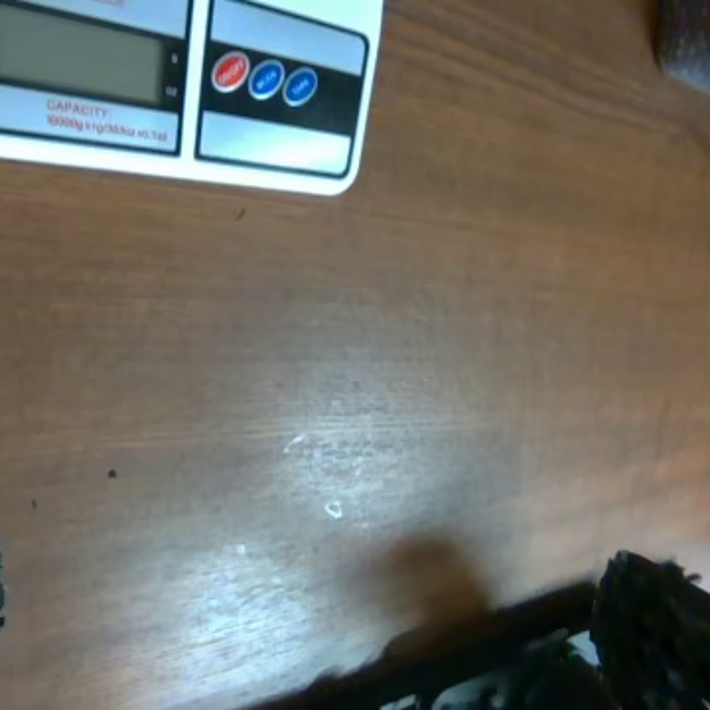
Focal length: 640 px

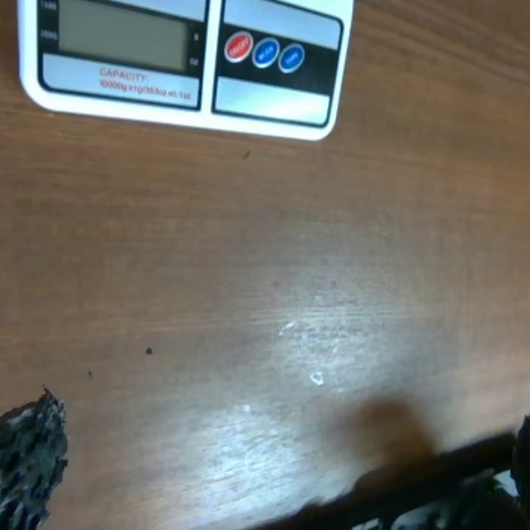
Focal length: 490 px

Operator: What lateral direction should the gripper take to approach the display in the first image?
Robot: Left.
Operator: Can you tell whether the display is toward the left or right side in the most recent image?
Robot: Left.
